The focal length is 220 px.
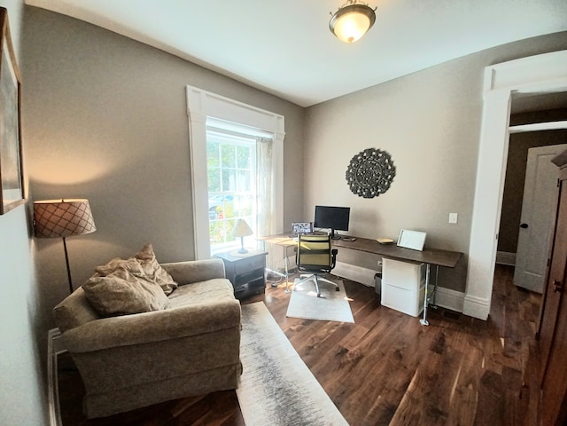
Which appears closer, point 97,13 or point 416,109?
point 97,13

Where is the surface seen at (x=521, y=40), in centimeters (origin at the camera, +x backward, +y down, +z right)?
(-213, -164, 227)

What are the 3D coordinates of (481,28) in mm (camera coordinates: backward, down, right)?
(-1988, -1638, 1765)

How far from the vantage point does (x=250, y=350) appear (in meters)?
2.02

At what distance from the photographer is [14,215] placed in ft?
3.68

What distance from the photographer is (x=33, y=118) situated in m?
1.75

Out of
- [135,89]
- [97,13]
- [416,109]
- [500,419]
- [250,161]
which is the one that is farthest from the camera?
[250,161]

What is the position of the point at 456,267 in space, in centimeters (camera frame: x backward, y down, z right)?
(-262, 64, 204)

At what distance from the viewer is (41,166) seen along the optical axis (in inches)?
70.5

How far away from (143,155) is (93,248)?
39.2 inches

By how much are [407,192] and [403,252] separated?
825 mm

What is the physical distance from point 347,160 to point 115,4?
119 inches

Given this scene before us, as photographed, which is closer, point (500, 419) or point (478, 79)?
point (500, 419)

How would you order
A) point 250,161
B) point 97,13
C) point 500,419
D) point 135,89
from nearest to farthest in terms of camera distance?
point 500,419 → point 97,13 → point 135,89 → point 250,161

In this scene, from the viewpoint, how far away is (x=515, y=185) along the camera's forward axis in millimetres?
4113

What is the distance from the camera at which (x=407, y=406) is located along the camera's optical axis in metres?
1.50

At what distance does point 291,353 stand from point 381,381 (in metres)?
0.73

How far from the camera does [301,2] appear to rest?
5.61ft

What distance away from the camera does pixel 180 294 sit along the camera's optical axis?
2.12m

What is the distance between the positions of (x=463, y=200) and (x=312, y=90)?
2.45 m

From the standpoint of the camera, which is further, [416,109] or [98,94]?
[416,109]

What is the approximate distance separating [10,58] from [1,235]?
2.83ft

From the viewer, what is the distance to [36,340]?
4.37ft
